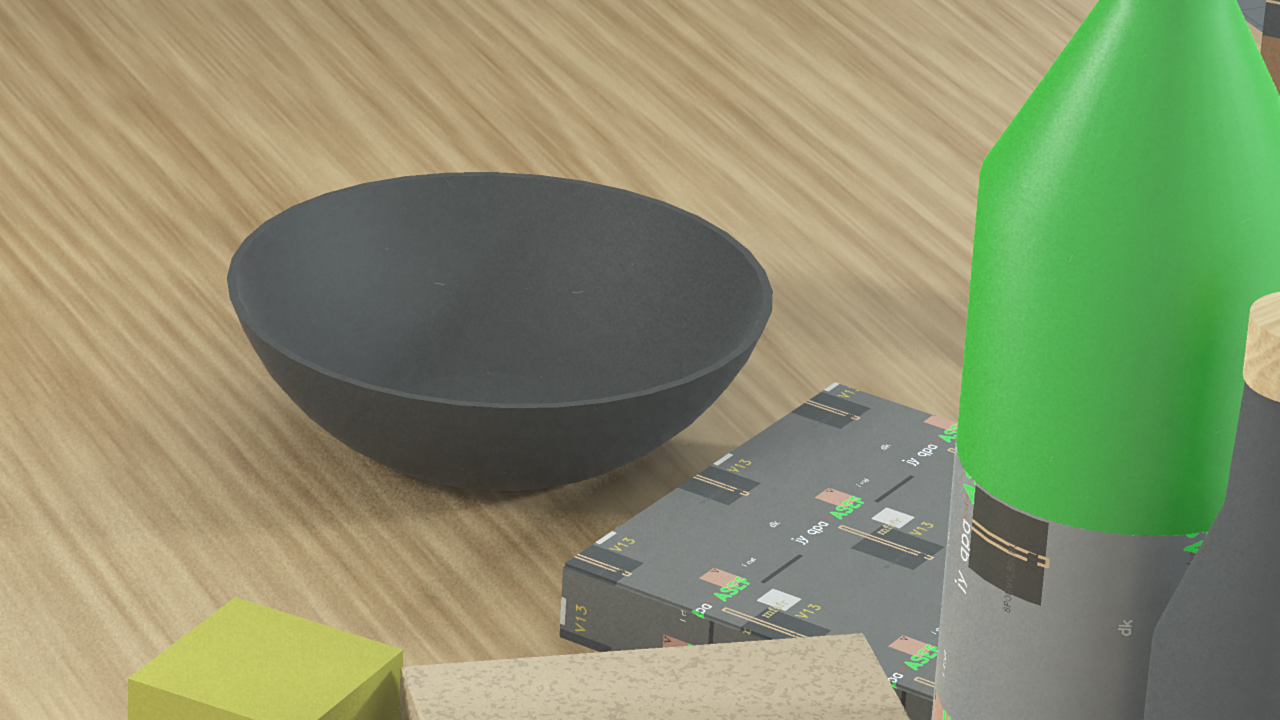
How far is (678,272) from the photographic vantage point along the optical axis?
1711 millimetres

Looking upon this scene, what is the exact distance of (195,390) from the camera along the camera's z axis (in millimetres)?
1699

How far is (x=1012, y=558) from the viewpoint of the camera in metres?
1.33

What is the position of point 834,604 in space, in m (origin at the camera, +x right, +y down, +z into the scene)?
(0.058, 0.073, 1.538)

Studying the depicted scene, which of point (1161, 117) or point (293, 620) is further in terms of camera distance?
point (293, 620)

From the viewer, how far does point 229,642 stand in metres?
1.44

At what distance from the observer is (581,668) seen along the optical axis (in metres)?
1.44

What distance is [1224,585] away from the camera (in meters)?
1.27

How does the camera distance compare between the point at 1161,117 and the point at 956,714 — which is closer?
the point at 1161,117

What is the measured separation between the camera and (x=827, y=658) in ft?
4.76

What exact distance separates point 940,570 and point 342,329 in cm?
24.9

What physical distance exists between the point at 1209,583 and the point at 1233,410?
50 mm

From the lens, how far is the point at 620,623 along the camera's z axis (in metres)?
1.55

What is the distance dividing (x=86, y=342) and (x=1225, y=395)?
0.54 m

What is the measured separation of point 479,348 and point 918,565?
221 millimetres

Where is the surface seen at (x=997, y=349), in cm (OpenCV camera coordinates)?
(9.1, -0.3, 131.0)

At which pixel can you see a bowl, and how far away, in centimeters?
(498, 322), 172.7 centimeters

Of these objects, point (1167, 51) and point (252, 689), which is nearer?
point (1167, 51)
